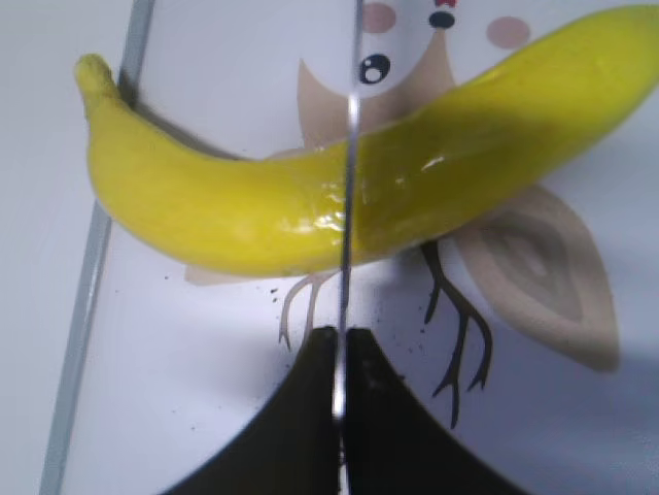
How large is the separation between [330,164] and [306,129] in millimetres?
41

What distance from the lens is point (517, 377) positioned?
0.535ft

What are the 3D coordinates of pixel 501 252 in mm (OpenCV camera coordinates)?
(55, 7, 165)

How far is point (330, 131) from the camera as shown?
0.179 metres

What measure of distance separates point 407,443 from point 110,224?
0.152m

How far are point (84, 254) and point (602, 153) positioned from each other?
0.602 feet

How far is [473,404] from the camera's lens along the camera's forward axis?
0.540ft

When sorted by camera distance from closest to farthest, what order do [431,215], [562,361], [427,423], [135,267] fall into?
[427,423]
[431,215]
[562,361]
[135,267]

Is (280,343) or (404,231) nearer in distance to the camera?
(404,231)

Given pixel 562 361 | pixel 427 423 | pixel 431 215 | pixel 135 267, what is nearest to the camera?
pixel 427 423

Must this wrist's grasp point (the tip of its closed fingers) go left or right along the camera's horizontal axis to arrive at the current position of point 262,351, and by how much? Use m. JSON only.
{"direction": "left", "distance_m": 0.027}

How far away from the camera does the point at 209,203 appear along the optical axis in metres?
0.147

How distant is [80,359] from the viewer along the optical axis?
7.37 inches

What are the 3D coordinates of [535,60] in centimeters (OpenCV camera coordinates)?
(5.8, -4.9, 14.6)

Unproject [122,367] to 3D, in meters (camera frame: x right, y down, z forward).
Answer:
(-0.076, 0.049, 0.185)

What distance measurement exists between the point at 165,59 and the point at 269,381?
0.402 ft

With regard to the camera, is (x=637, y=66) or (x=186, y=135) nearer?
(x=637, y=66)

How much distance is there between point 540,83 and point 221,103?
108 mm

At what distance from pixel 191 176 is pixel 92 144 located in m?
0.037

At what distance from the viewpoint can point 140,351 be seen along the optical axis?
0.184m

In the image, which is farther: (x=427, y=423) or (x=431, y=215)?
(x=431, y=215)

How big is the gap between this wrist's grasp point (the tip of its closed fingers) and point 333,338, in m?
0.014

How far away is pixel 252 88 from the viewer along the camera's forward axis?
0.184m

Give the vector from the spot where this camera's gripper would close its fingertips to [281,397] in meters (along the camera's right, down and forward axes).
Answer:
(-0.011, -0.004, -0.034)

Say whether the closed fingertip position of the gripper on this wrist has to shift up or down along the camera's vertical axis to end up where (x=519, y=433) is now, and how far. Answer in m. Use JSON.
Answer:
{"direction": "down", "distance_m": 0.032}

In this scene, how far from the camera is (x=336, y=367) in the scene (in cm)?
10.0

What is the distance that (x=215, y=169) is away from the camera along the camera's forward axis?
0.154 meters
